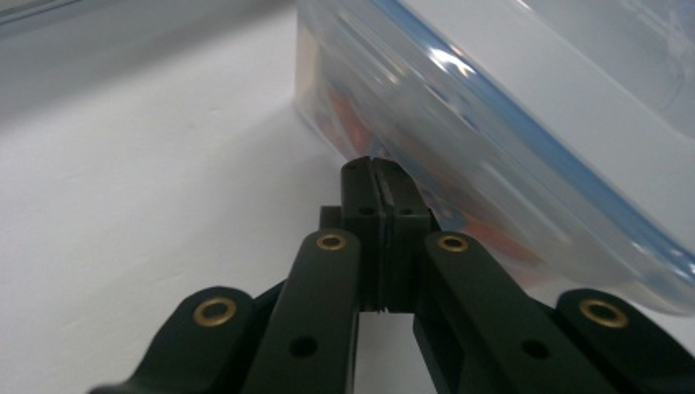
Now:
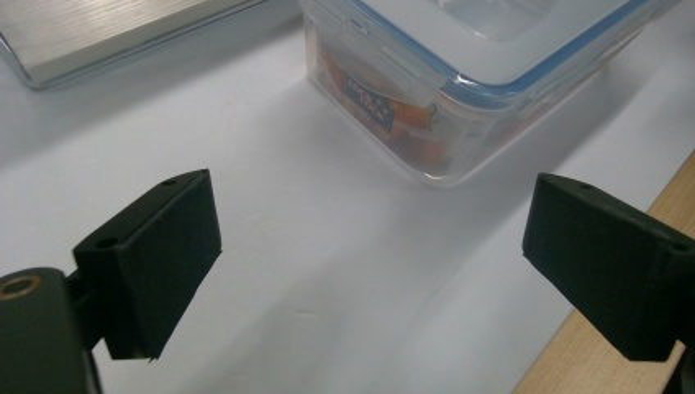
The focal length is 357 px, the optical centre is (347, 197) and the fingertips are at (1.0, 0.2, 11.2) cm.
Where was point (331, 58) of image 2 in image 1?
[349, 106]
